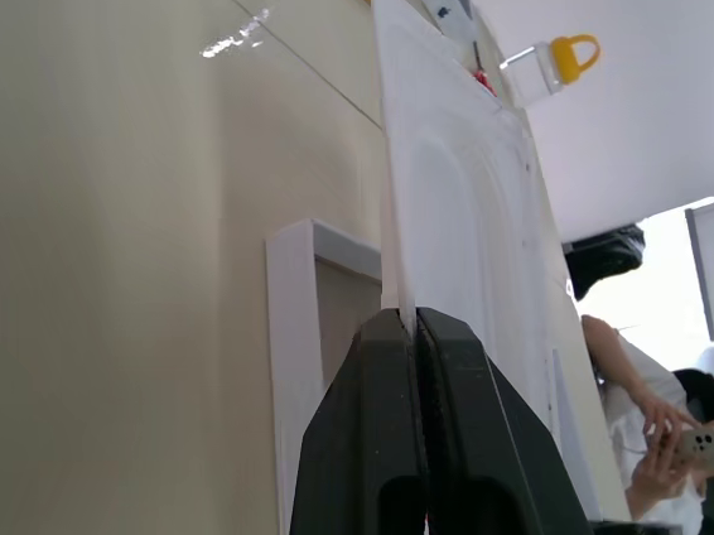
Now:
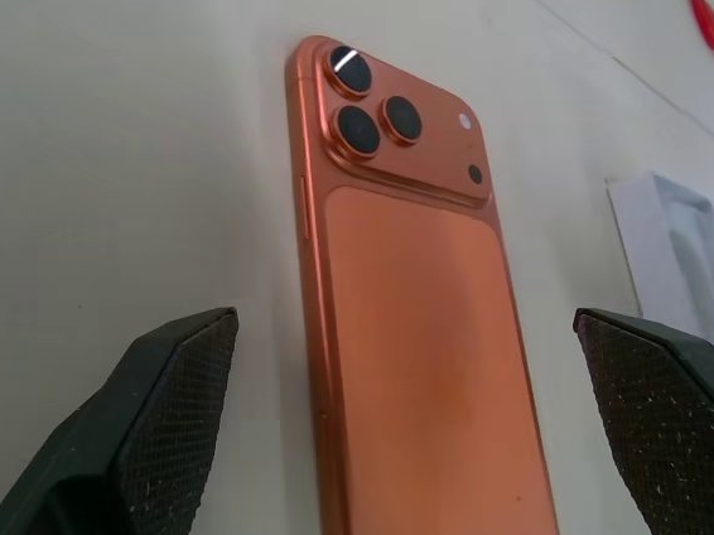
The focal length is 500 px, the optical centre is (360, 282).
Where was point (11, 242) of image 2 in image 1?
out of view
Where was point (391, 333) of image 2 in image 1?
out of view
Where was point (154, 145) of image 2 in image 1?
out of view
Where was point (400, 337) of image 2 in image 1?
out of view
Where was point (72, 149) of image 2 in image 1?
out of view
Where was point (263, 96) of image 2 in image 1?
out of view
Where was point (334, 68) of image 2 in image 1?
out of view
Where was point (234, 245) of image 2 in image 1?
out of view
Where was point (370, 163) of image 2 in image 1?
out of view
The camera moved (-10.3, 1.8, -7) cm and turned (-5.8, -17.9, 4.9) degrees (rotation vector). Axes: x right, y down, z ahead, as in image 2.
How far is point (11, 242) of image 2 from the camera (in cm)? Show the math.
Match in image 1: out of view, so can't triangulate
Estimated depth ≈ 8.7 cm
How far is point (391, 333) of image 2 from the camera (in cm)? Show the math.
Match in image 1: out of view, so can't triangulate
Estimated depth ≈ 12.5 cm
